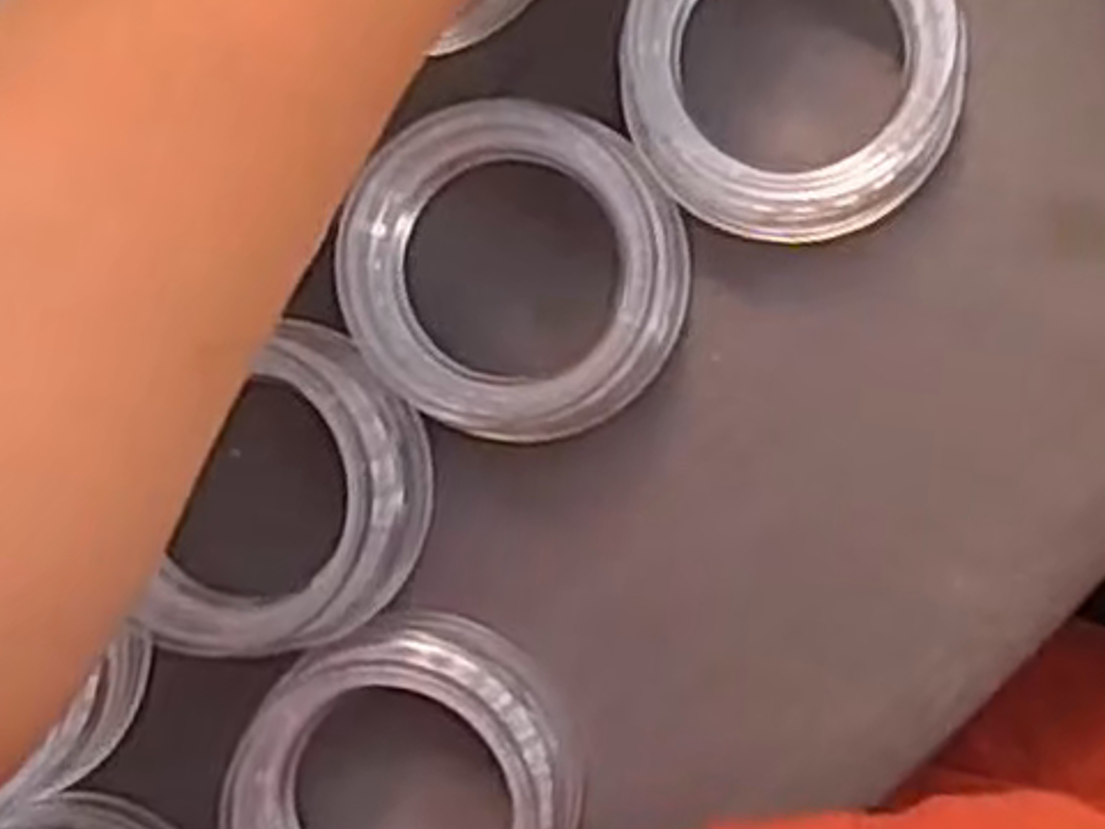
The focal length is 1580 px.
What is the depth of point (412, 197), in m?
0.300
